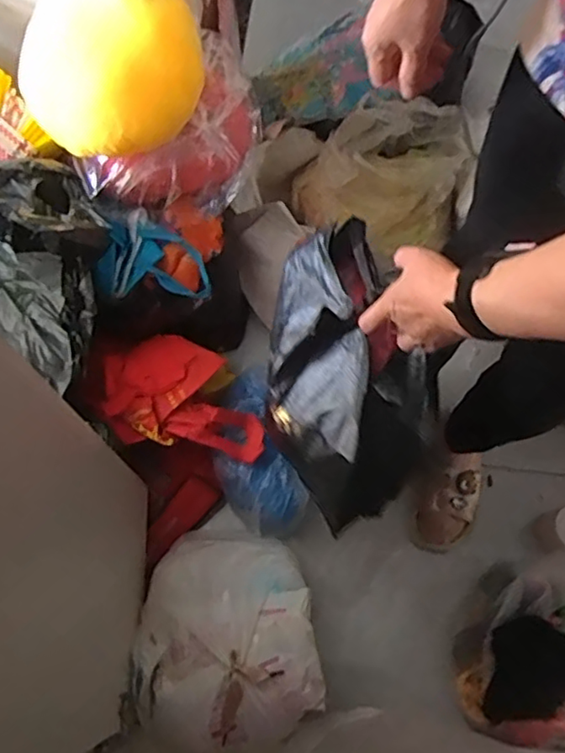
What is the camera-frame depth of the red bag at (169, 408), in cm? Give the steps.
Opposite edges: (100, 401), (264, 429)
True size across the line of sight ≈ 28.5 cm
Size in the image = sqrt((264 - 100)^2 + (429 - 401)^2) = 166 px
Focal length ≈ 600 px
Depth = focal length * true size / size in the image = 600 * 28.5 / 166 = 103.0 cm
